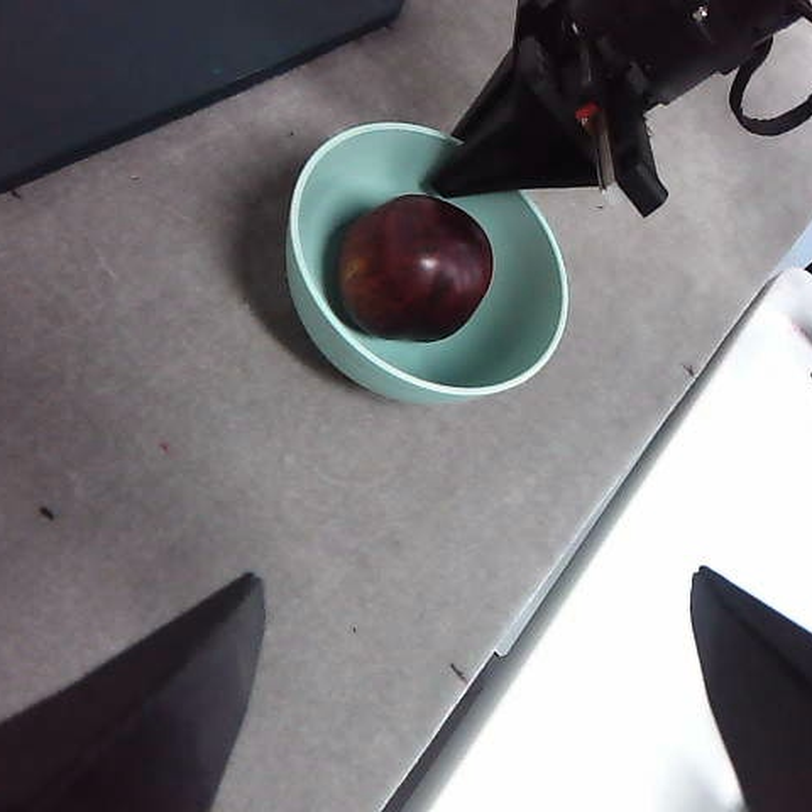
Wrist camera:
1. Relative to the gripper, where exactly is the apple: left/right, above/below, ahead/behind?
Looks like 1.0 in to the left, 0.8 in up and 7.4 in forward.
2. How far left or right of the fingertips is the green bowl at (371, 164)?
I'd say 1.9 in to the left.
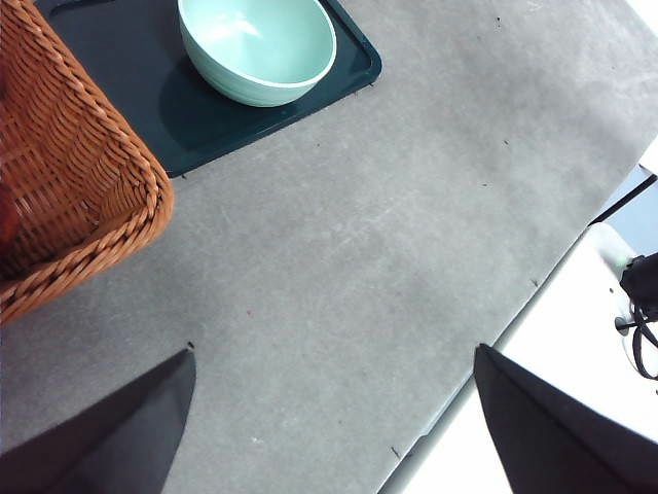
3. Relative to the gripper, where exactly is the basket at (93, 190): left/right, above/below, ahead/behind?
Looks like 6.0 in to the left, 0.1 in up and 7.0 in forward.
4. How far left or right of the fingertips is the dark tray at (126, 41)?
I'd say 6.4 in to the left.
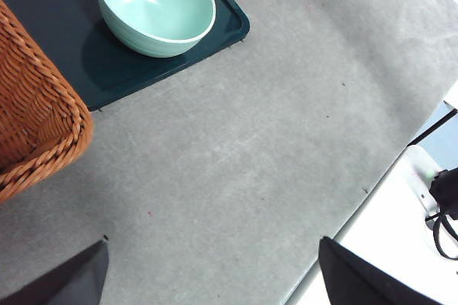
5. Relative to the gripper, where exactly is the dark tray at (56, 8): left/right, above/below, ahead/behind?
Looks like 6.4 in to the left, 3.7 in up and 11.3 in forward.
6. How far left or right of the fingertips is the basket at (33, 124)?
I'd say 5.9 in to the left.
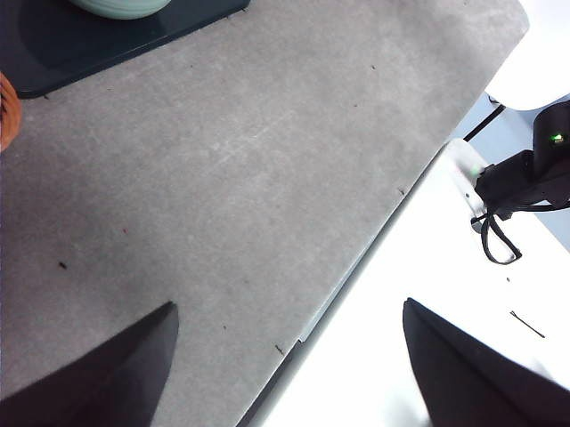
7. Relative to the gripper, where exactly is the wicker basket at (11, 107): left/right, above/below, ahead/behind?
Looks like 5.8 in to the left, 1.9 in up and 4.5 in forward.
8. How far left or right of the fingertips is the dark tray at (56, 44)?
I'd say 6.8 in to the left.
